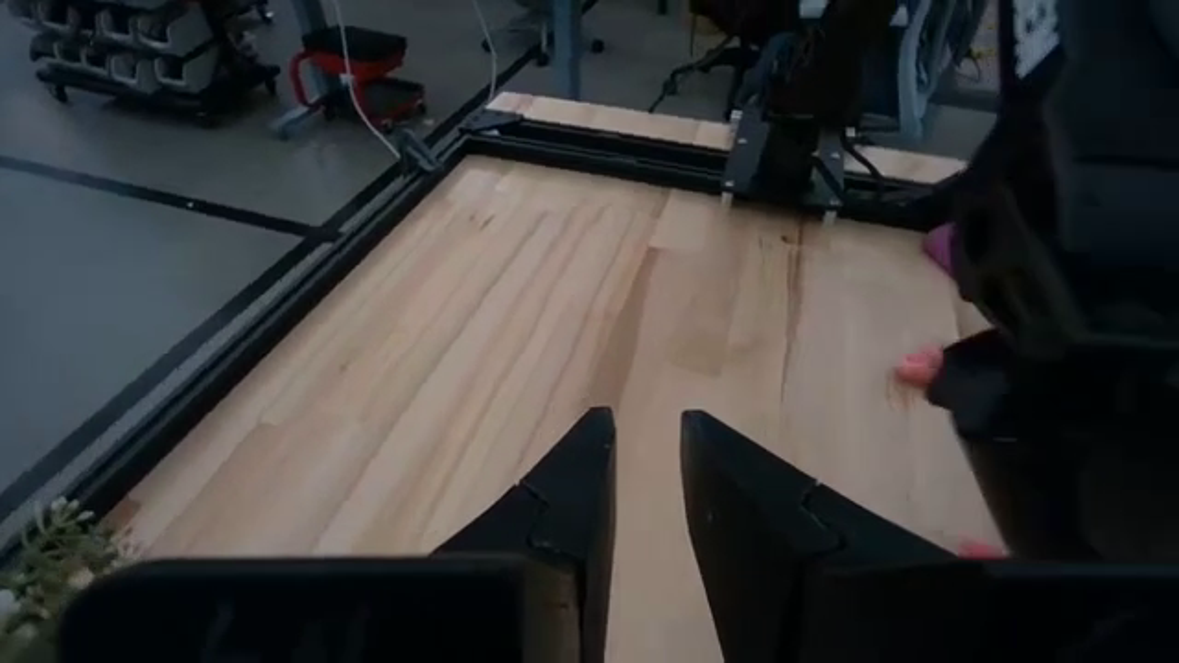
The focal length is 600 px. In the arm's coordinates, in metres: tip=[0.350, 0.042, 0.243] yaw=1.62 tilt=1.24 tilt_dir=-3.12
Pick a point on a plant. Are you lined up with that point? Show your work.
Plant: at (76, 549)
Where the gripper would land if it went straight down: below the picture
Error right in the picture ≈ -0.155 m
Error up in the picture ≈ 0.022 m
Picture right, in the arm's axes = (cos(yaw), sin(yaw)) = (cos(1.62), sin(1.62)) = (-0.049, 0.999)
Picture up, in the arm's axes = (-sin(yaw), cos(yaw)) = (-0.999, -0.049)
Move = error right * picture right + error up * picture up = -0.155 * (-0.049, 0.999) + 0.022 * (-0.999, -0.049) = (-0.014, -0.156) m
Goal = tip + move = (0.350, 0.042) + (-0.014, -0.156) = (0.336, -0.114) m
Length of the move = sqrt((-0.014)^2 + (-0.156)^2) = 0.157 m
Lined up (within 0.02 m)? 0.157 >= 0.02, so no
